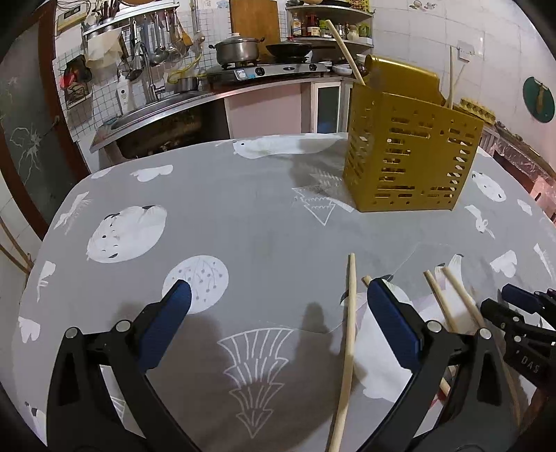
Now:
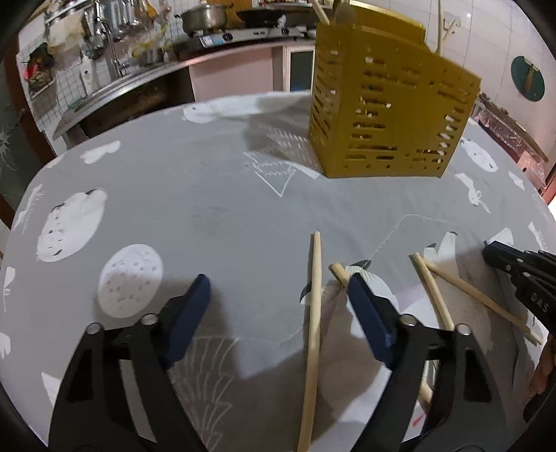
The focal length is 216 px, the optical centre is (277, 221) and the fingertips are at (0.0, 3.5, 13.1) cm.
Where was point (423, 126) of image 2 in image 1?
[436, 168]
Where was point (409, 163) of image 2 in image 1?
[424, 199]
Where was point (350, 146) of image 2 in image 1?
[378, 186]
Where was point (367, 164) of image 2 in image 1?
[391, 201]
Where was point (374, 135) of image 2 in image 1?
[397, 178]
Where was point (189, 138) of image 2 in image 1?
[240, 171]
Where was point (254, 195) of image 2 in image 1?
[303, 223]
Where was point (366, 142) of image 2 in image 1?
[391, 183]
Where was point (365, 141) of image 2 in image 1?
[390, 182]
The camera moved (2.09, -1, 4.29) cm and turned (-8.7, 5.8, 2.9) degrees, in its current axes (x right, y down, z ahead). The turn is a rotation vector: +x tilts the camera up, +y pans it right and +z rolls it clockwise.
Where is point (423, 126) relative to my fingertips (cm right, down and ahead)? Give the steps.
Match in image 1: (436, 168)
Lens distortion: too large to triangulate
Estimated depth ≈ 14.3 cm
Right of the camera ≈ 12.8 cm
Down from the camera ≈ -8.3 cm
From the fingertips = (right, down, depth) − fingertips = (12.8, -8.3, 14.3) − (0.0, 3.5, 13.1) = (12.8, -11.8, 1.2) cm
Between the fingers? no
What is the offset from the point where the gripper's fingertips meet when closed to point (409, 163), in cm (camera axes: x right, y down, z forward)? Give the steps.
Match in image 1: (424, 199)
Lens distortion: too large to triangulate
Estimated depth ≈ 17.5 cm
Right of the camera ≈ 12.7 cm
Down from the camera ≈ -5.6 cm
From the fingertips = (right, down, depth) − fingertips = (12.7, -5.6, 17.5) − (0.0, 3.5, 13.1) = (12.7, -9.1, 4.4) cm
Between the fingers? no
